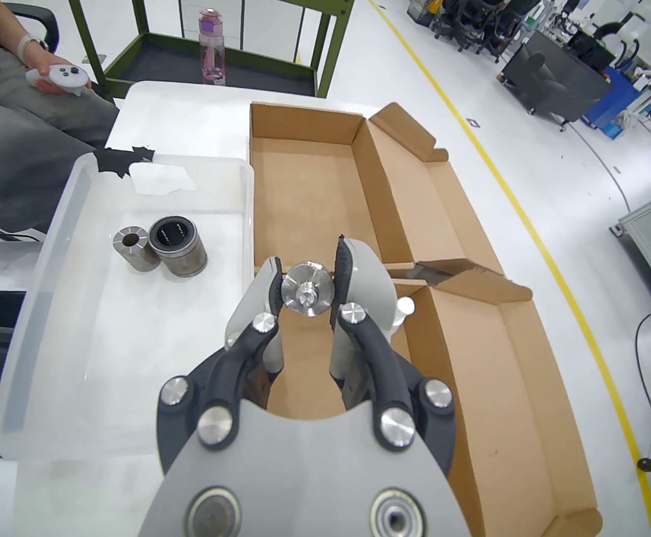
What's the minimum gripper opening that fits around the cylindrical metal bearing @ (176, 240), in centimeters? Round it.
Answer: Something like 5 centimeters.
